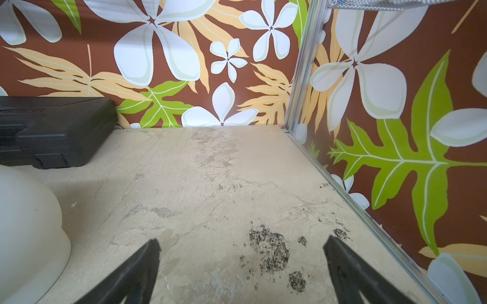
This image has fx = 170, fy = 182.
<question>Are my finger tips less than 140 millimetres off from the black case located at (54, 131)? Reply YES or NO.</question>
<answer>NO</answer>
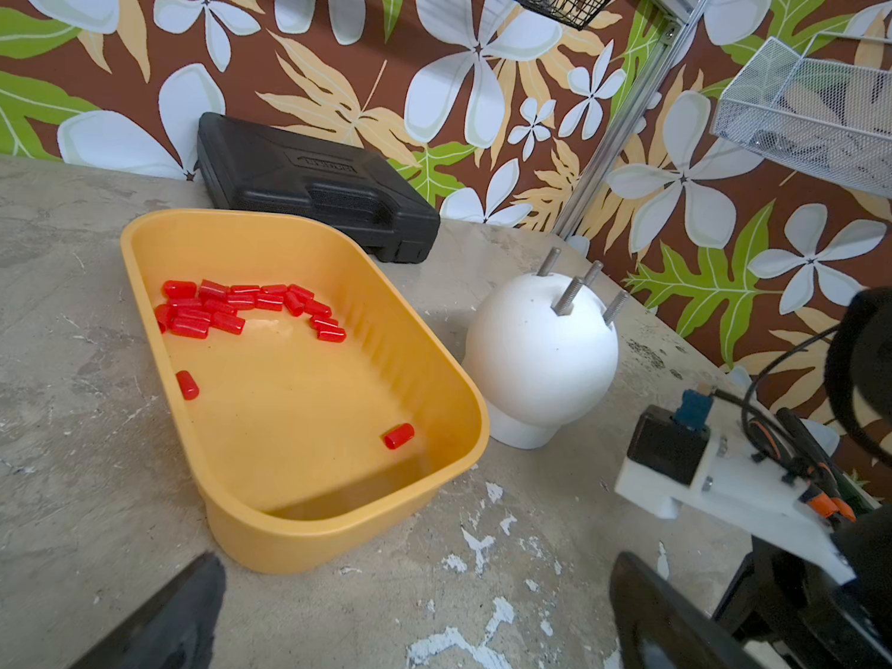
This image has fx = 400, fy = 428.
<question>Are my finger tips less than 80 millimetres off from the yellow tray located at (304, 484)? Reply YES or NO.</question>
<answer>NO</answer>
